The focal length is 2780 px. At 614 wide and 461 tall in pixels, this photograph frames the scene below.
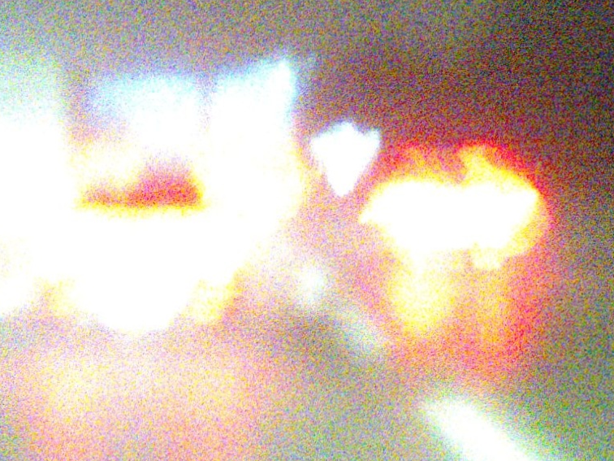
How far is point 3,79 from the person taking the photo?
59.1 meters

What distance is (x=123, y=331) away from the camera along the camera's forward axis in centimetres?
2141

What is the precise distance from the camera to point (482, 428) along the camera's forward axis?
1595 cm

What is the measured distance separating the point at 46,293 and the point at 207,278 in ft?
4.09

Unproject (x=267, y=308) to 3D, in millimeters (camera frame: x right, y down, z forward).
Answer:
(-305, 598, 21494)

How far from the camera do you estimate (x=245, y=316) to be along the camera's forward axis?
21530mm

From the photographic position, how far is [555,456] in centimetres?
1451

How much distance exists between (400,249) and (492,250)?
4.61 ft

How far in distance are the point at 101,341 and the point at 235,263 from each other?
1.19 metres

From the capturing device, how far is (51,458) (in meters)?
14.4

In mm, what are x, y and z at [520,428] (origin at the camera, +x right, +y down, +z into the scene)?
(1234, 1134, 16174)

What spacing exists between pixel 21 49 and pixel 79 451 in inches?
1772

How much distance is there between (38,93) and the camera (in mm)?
59056

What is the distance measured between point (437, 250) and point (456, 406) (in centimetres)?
2341

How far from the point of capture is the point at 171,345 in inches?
840

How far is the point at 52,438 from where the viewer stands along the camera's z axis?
14.9 meters

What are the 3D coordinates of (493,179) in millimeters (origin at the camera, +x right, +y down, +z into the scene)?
(2742, -743, 41002)
